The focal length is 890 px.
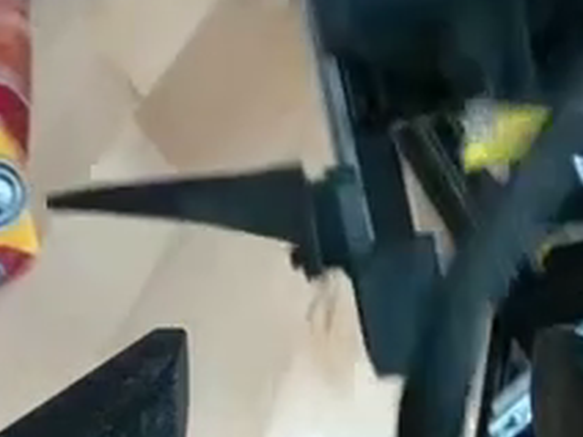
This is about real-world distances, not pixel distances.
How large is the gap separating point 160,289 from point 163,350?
27.6 cm

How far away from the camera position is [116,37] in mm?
389

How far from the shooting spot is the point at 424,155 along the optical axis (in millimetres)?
621

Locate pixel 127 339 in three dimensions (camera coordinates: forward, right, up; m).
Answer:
(0.345, -0.064, -0.047)

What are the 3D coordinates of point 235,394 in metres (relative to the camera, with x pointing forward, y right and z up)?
(0.393, -0.025, -0.077)

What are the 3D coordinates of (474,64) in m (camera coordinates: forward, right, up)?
(0.180, 0.037, 0.031)

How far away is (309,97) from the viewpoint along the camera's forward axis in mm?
525

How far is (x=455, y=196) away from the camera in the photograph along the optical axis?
0.62 meters

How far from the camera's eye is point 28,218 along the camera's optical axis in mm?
274

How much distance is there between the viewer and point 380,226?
0.22 meters

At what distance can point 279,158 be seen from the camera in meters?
0.48

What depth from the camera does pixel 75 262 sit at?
33.3 cm

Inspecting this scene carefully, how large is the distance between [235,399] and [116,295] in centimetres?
8.0

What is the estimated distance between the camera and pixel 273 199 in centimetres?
22.4

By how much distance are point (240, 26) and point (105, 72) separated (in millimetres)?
123

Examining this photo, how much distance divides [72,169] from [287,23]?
0.723 ft
